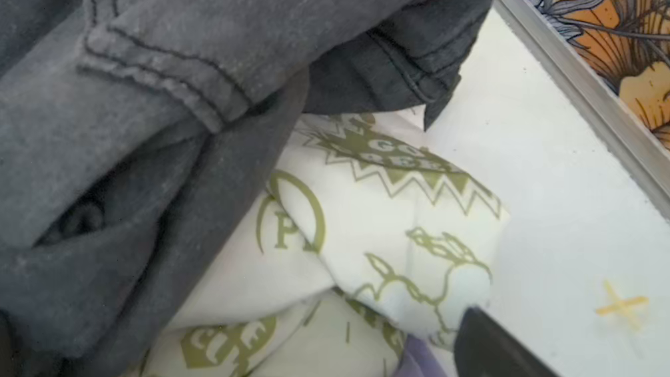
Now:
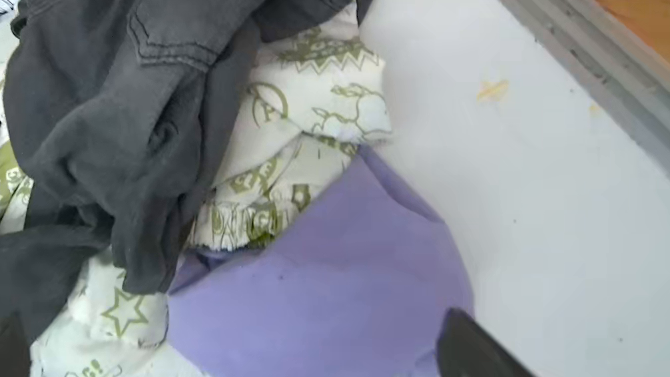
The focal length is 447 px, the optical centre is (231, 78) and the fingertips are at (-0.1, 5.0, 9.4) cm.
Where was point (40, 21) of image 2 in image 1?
out of view
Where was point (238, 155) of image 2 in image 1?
[212, 293]
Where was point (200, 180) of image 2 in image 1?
[117, 338]
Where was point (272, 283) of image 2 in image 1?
out of view
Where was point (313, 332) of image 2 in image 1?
out of view
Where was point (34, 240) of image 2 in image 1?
out of view
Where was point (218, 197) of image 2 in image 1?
[150, 364]
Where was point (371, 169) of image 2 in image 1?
out of view
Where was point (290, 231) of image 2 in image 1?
out of view
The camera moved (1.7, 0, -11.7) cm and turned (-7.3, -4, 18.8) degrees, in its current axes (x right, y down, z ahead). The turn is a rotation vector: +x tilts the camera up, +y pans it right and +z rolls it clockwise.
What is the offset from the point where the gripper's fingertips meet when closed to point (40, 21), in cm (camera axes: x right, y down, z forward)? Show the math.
In image 1: out of view, so can't triangulate
Depth ≈ 27.5 cm
Right of the camera ≈ -11.8 cm
Down from the camera ≈ -3.3 cm
From the fingertips = (right, down, depth) − fingertips = (-11.8, -3.3, 27.5) − (-0.1, 5.0, 9.4) = (-11.7, -8.3, 18.1) cm
Between the fingers? no
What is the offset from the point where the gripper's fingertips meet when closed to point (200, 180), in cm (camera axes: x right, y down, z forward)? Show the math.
In image 1: (117, 338)
Lens distortion: small
With the camera's turn undone = (117, 338) rotated by (7.3, 4, -18.8) degrees = (229, 281)
Parallax in y = 281 − 180 = 101 px
Pixels from centre = 281 − 78 = 203 px
Depth = (focal length × move down − pixels from centre × move ahead) / parallax = (447 × 0 − 203 × (-11.7)) / 101 = (0 − (-2375.1)) / 101 = 2375.1 / 101 = 23.5 cm
Right of the camera ≈ -1.7 cm
Down from the camera ≈ 5.0 cm
From the fingertips = (right, down, depth) − fingertips = (-1.7, 5.0, 23.5) − (-0.1, 5.0, 9.4) = (-1.6, 0.0, 14.1) cm
Between the fingers? no
